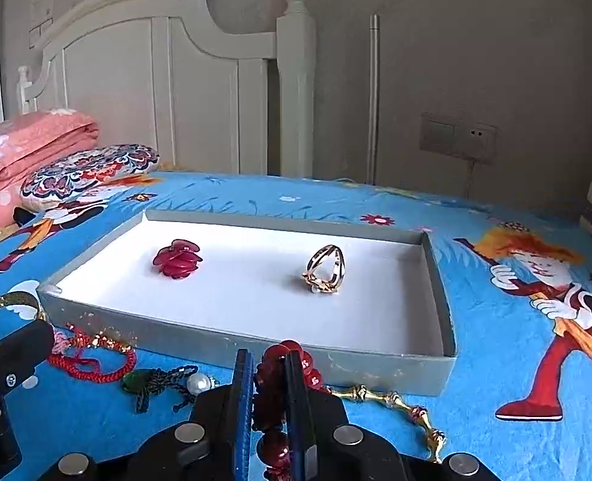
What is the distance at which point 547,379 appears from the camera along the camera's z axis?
0.20 m

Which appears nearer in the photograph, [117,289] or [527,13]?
[117,289]

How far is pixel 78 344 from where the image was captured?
22.6 cm

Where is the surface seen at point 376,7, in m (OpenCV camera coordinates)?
(0.199, -0.551, 0.741)

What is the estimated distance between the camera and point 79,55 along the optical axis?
1140mm

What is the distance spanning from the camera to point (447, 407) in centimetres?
19.2

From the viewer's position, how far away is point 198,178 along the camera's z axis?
564mm

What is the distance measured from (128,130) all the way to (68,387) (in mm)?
1157

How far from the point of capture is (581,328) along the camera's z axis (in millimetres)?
252

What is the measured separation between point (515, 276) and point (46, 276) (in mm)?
477

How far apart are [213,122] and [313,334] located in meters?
0.88

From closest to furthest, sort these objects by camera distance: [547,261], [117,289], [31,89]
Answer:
[117,289] → [547,261] → [31,89]

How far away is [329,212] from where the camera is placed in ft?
1.53

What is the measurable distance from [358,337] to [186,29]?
1016 mm

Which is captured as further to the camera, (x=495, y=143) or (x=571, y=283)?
(x=495, y=143)

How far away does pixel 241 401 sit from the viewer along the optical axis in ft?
0.27

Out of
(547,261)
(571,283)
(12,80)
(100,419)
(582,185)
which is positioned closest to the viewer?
(100,419)

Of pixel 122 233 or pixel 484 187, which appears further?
pixel 484 187

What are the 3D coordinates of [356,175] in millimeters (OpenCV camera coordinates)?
(153, -162, 918)

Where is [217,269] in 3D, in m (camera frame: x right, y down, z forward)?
(-0.069, 0.025, 0.325)

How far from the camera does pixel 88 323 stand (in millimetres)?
229

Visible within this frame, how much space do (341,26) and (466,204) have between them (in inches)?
21.76

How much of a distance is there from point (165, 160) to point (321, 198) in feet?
2.56
